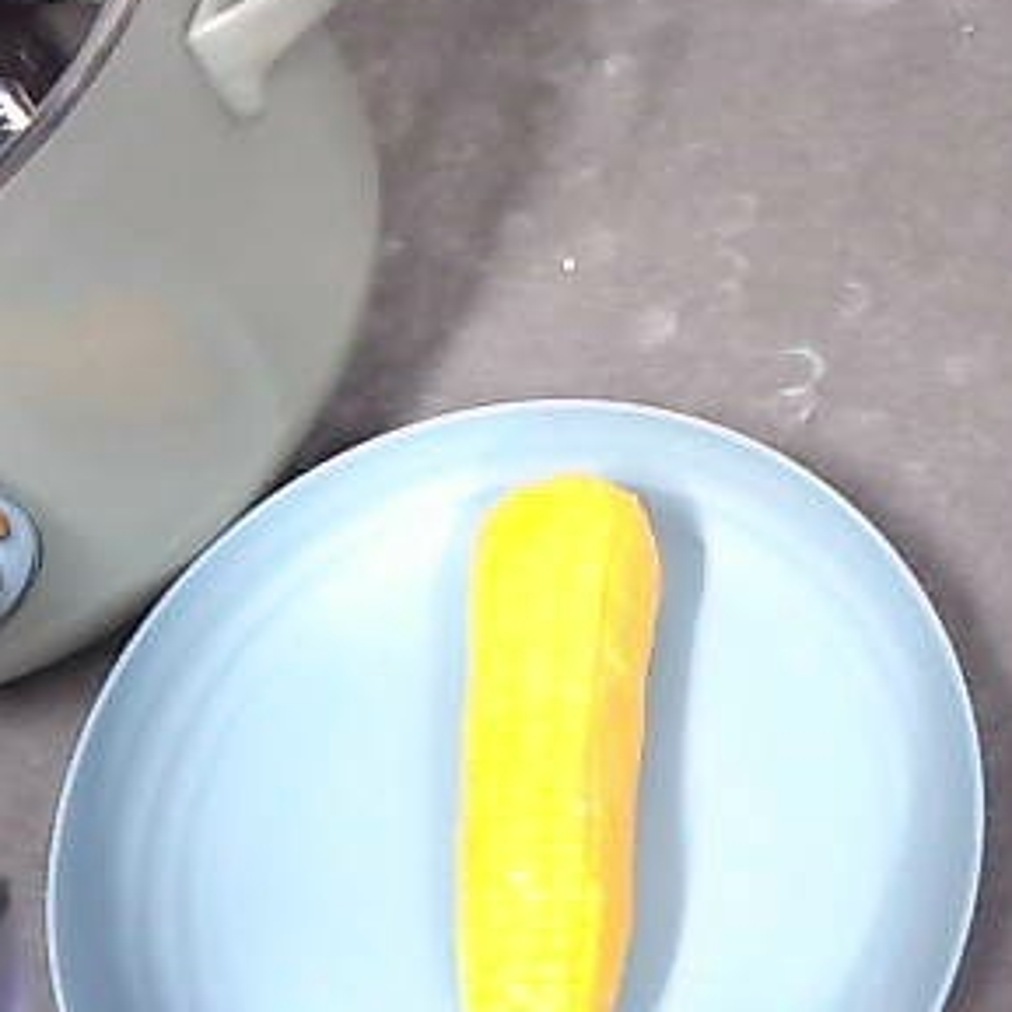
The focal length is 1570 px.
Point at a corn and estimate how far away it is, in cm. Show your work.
Position in the image: (565, 593)
Edge pixels: (465, 781), (636, 789)
Apparent size = sqrt((636 - 465)^2 + (789 - 781)^2) = 171 px
Actual size ≈ 3.5 cm
Depth = focal length * actual size / apparent size = 1570 * 3.5 / 171 = 32.1 cm
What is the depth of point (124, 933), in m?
0.34
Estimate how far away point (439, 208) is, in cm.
44.6
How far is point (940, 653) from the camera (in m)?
0.32
